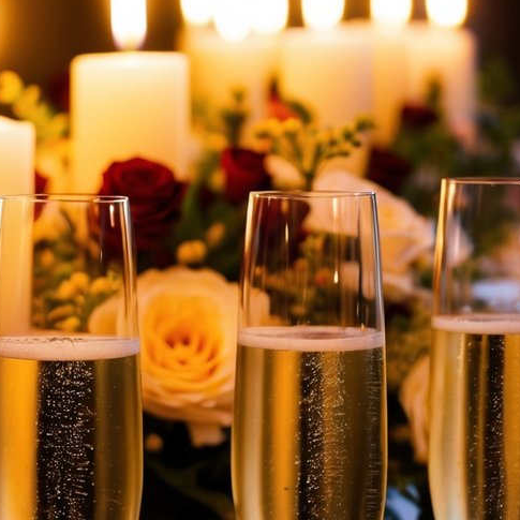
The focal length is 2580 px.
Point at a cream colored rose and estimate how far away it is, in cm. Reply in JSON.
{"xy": [189, 347], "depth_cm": 94.1}
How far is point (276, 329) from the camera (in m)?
0.811
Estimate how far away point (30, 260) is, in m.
0.813
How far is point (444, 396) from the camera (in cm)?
86.0
